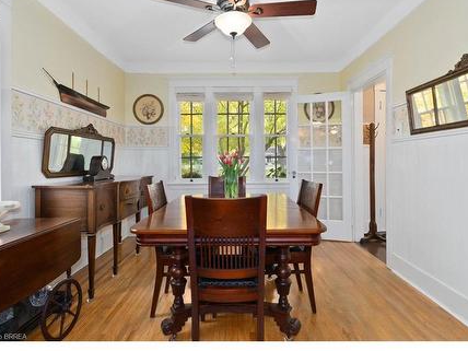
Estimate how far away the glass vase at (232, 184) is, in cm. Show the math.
Edge pixels: (231, 174), (231, 198)
Physical size ≈ 19.1 cm
Apparent size = 198 − 174 = 24 px
Focal length ≈ 290 px
Depth = focal length × physical size ÷ apparent size = 290 × 19.1 ÷ 24 = 230.8 cm
